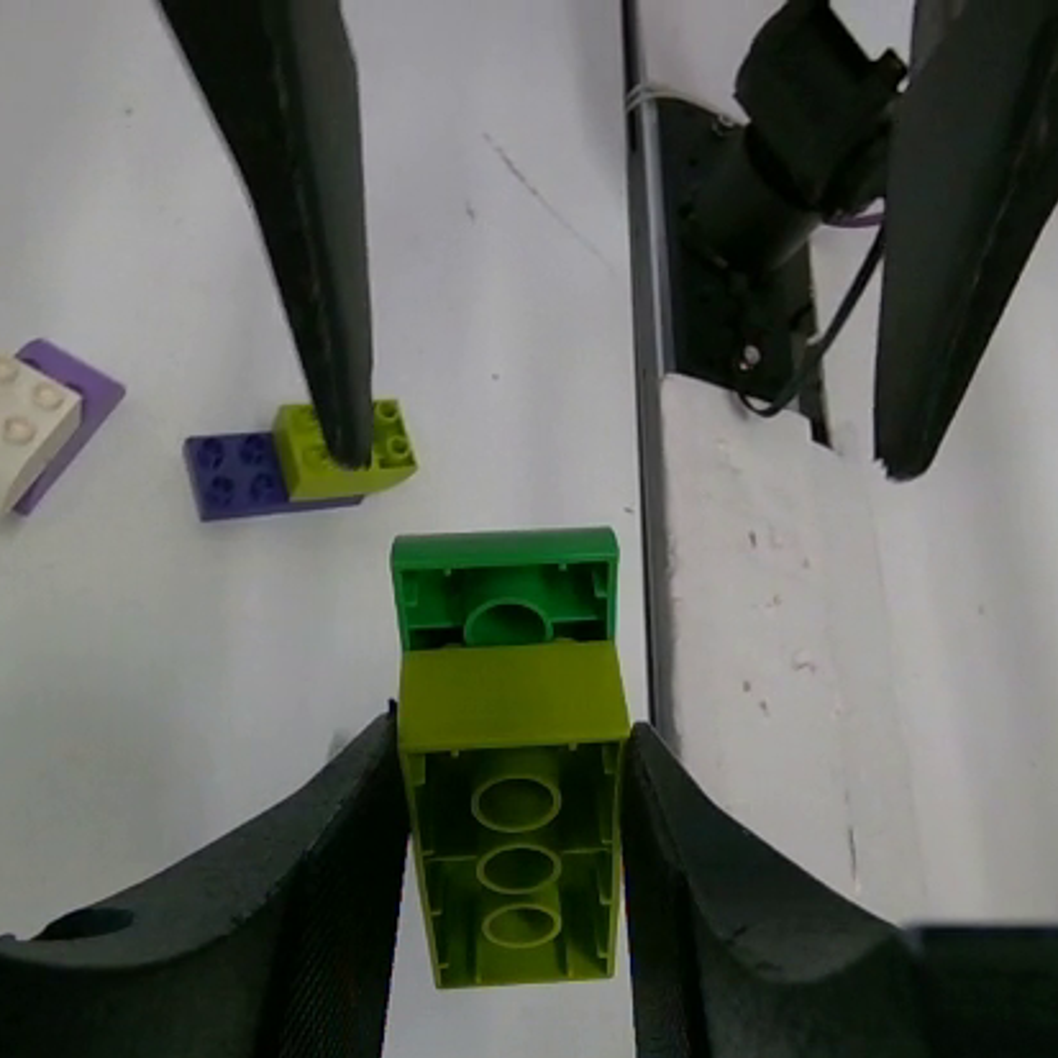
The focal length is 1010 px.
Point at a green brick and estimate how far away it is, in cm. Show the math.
Pixel: (534, 587)
Endpoints: (396, 593), (616, 583)
Span in pixels = sqrt((616 - 396)^2 + (593 - 583)^2) = 220 px
Physical span ≈ 3.1 cm
Depth = focal length * physical span / span in pixels = 1010 * 3.1 / 220 = 14.2 cm
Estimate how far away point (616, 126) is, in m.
0.567
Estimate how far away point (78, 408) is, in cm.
33.3
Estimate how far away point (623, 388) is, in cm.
49.4
